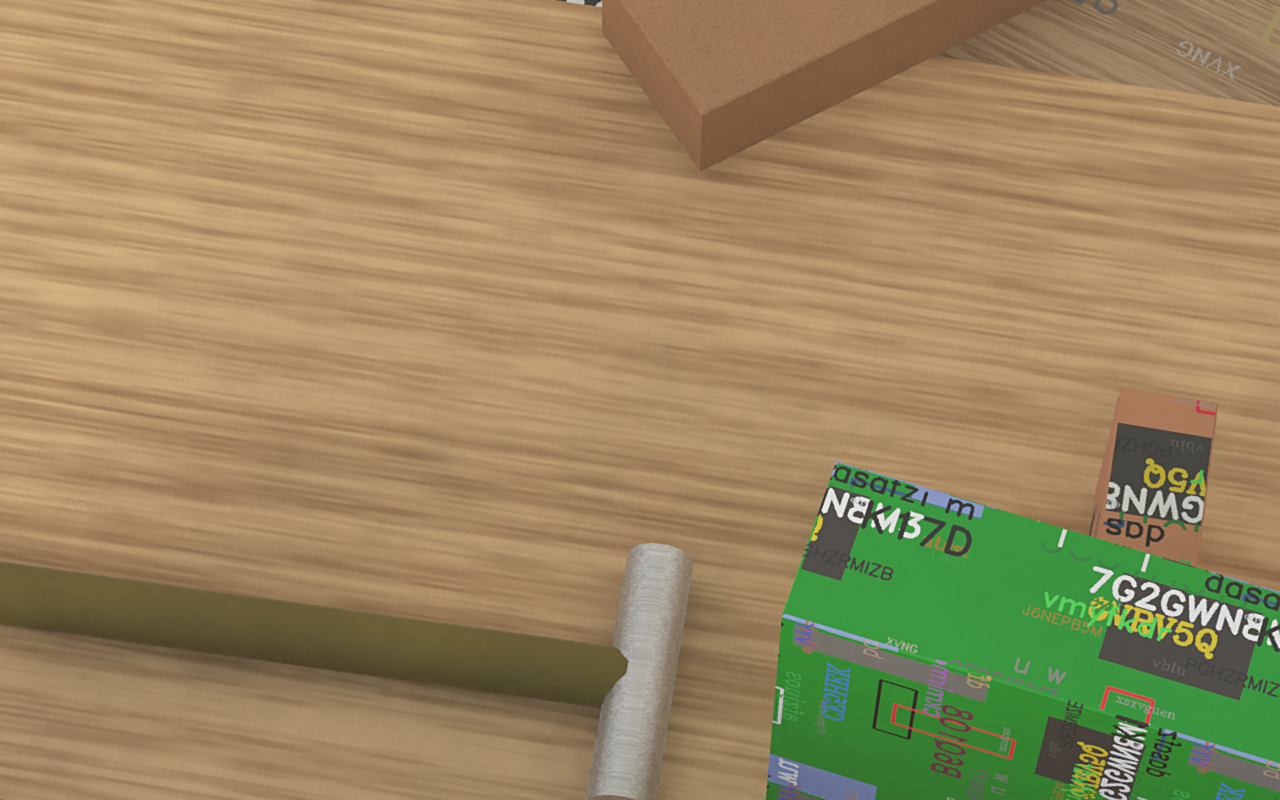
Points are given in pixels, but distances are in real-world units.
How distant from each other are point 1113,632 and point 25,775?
1.653 feet

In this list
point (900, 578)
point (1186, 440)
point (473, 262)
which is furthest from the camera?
point (473, 262)

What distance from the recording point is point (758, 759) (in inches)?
56.80

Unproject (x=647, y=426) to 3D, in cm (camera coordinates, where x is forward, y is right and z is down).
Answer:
(151.6, 0.3, 1.1)

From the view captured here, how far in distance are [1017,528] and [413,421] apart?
1.412 ft

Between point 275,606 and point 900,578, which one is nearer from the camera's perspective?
point 900,578

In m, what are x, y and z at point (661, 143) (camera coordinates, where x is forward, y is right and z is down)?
(1.584, 0.009, -0.111)

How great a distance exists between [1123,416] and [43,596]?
432mm

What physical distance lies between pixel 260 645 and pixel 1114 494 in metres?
0.341

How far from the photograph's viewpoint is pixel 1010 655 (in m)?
1.122

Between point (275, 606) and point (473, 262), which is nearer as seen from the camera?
point (275, 606)

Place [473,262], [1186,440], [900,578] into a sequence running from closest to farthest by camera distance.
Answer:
[900,578] < [1186,440] < [473,262]

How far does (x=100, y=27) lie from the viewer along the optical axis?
1.613 meters

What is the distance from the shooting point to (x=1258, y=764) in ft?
3.636

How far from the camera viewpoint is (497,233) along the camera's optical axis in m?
1.561

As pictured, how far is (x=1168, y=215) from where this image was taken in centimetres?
156.7

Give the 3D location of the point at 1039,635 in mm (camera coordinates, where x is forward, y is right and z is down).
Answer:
(1125, 123, 73)

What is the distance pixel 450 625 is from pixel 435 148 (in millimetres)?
241

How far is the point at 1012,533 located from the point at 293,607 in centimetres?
39.9

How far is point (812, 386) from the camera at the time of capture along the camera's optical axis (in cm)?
152.5

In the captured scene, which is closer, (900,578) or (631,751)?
(900,578)

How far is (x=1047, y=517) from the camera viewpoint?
1.496 metres

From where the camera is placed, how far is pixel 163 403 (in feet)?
4.987
